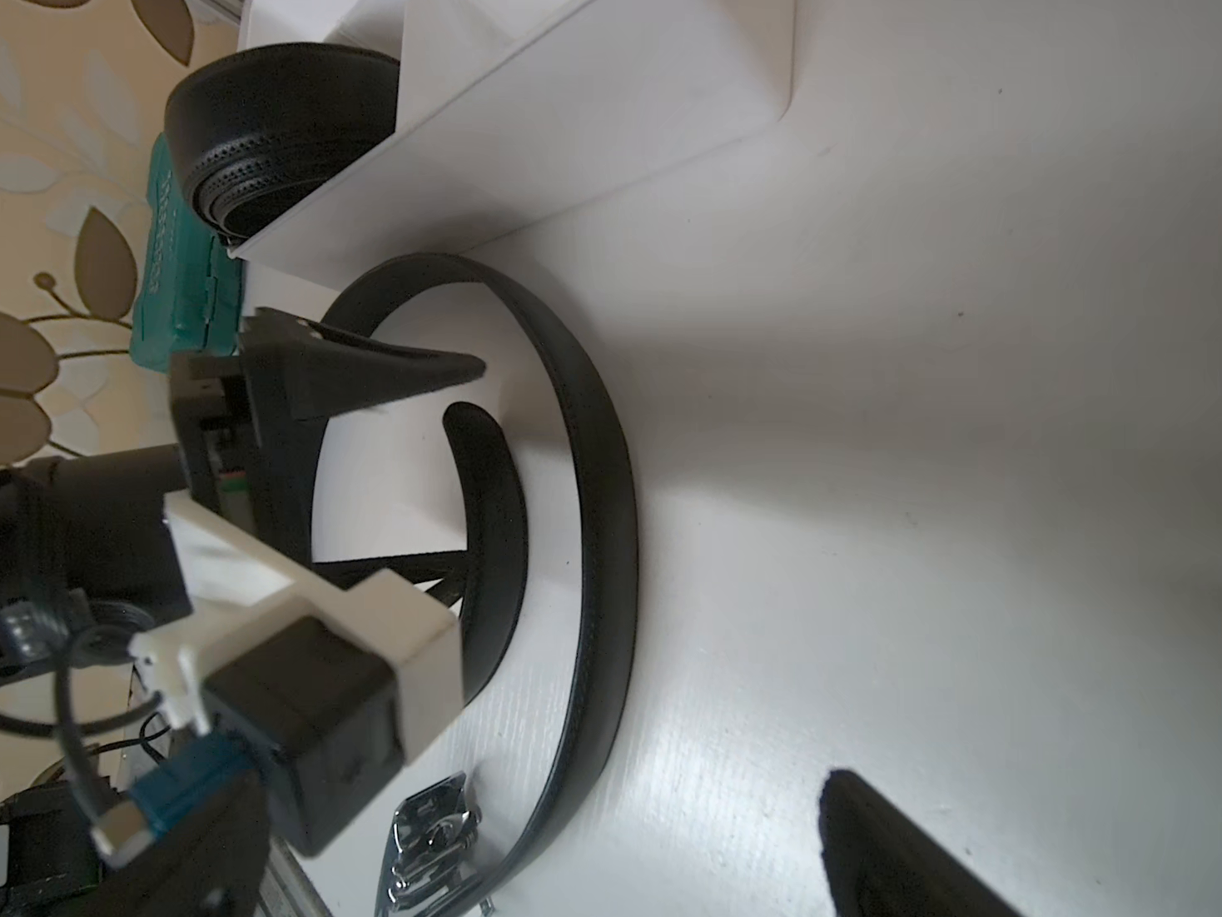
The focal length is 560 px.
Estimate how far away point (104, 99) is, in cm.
61.0
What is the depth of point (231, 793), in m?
0.087
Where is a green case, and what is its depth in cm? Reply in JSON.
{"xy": [177, 281], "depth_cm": 52.9}
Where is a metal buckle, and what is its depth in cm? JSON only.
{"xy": [431, 868], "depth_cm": 25.8}
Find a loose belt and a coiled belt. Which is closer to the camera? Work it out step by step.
Loose belt: at (610, 480), depth ≈ 20.7 cm
Coiled belt: at (281, 118), depth ≈ 26.8 cm
Depths: 20.7 < 26.8
Answer: loose belt
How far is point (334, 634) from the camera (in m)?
0.123
